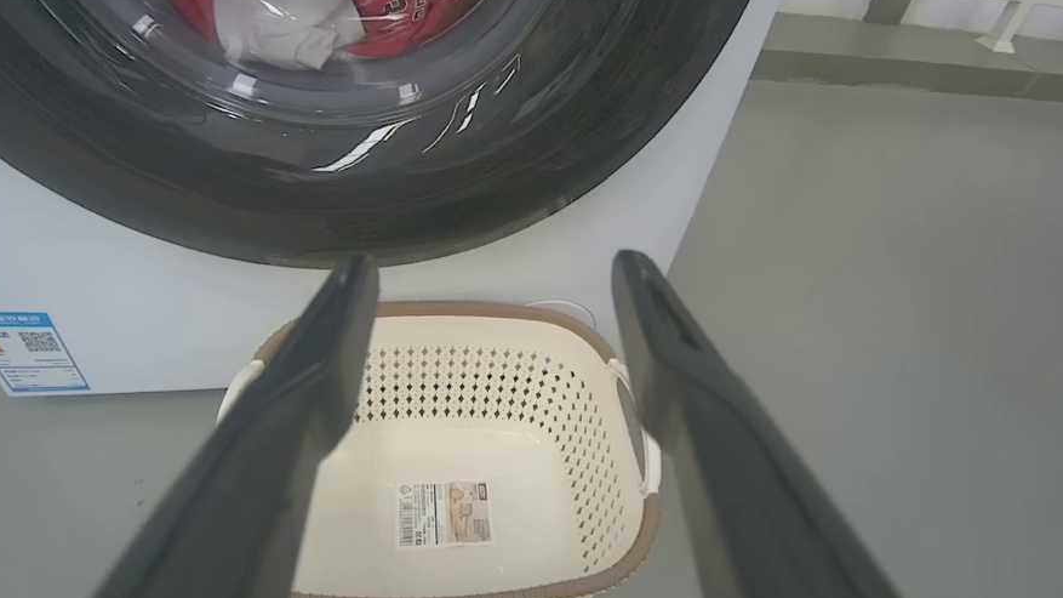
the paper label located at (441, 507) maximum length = 8.1 centimeters
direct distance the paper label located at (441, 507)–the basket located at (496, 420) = 9.9 centimeters
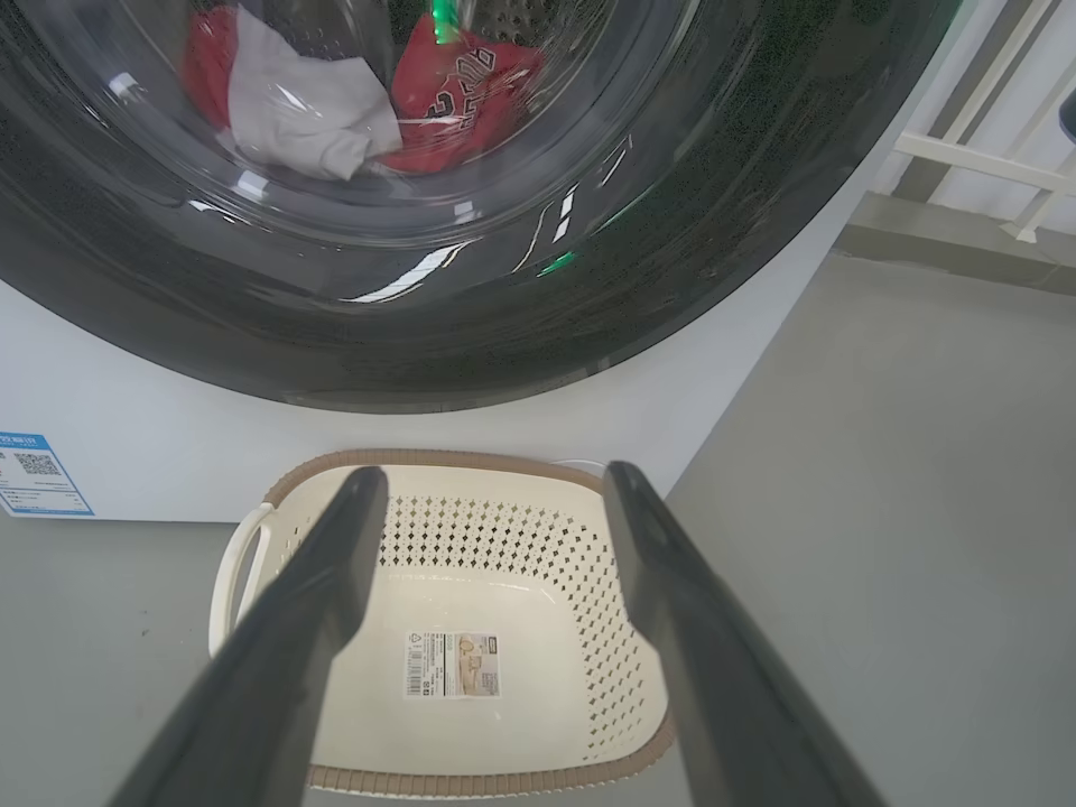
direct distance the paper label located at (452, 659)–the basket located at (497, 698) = 5.1 centimeters
